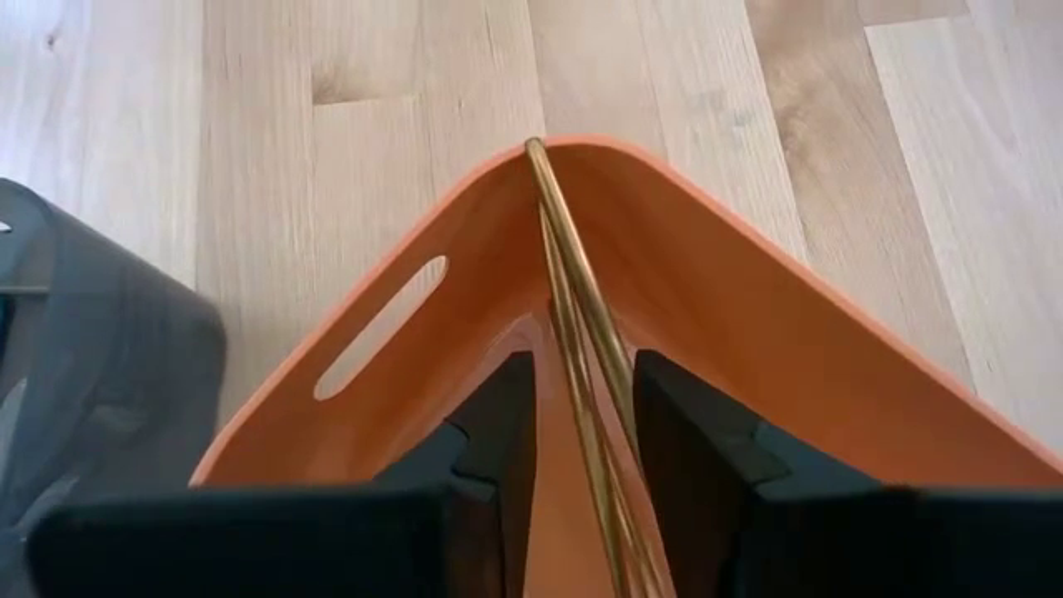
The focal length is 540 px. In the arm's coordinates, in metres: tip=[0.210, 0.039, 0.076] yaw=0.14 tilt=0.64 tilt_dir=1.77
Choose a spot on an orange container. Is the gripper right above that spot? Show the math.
Orange container: at (718, 301)
Spot straight below the gripper: (569, 418)
Error right in the picture ≈ 0.042 m
Error up in the picture ≈ 0.029 m
Picture right, in the arm's axes = (cos(yaw), sin(yaw)) = (cos(0.14), sin(0.14)) = (0.990, 0.140)
Picture up, in the arm's axes = (-sin(yaw), cos(yaw)) = (-0.140, 0.990)
Move = error right × picture right + error up × picture up = 0.042 × (0.990, 0.140) + 0.029 × (-0.140, 0.990) = (0.038, 0.035) m
Target = tip + move = (0.210, 0.039) + (0.038, 0.035) = (0.248, 0.074) m
Length of the move = √(0.038² + 0.035²) = 0.052 m
Lined up (within 0.02 m)? 0.052 ≥ 0.02, so no
